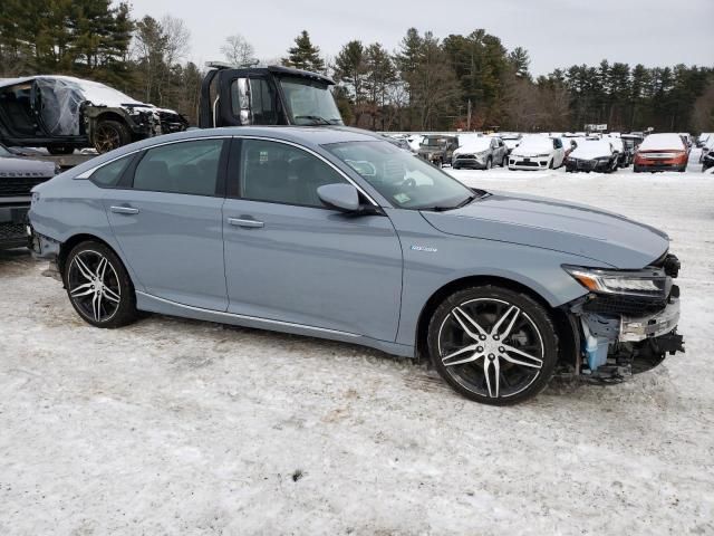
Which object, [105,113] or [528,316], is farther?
[105,113]

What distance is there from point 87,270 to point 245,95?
4.60 meters

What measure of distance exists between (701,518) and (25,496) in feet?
9.22

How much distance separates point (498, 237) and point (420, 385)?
103 centimetres

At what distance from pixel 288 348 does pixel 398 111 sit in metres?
74.0

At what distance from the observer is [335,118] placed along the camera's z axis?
354 inches

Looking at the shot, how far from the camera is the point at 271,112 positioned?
27.2ft

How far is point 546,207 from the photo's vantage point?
3854mm

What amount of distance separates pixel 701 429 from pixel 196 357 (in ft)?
9.98

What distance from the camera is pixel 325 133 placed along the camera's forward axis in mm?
4062

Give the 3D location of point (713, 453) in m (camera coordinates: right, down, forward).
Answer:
(1.74, 0.91, 2.82)

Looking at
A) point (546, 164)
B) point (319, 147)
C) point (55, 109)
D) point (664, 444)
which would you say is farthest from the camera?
point (546, 164)

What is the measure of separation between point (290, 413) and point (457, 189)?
2.04 metres

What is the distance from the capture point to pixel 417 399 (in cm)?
335

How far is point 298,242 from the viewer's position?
3.58m

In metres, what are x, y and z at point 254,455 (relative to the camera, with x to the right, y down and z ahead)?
(-0.49, 0.90, 2.78)

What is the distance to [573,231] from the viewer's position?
3.22 meters

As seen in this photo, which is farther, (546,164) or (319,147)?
(546,164)

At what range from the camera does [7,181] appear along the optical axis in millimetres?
6199

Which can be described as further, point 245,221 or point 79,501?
point 245,221

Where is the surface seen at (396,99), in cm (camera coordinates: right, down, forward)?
(514, -2178, 7494)

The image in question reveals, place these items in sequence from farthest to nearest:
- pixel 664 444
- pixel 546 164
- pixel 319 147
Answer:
pixel 546 164 > pixel 319 147 > pixel 664 444

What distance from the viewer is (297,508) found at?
2406mm
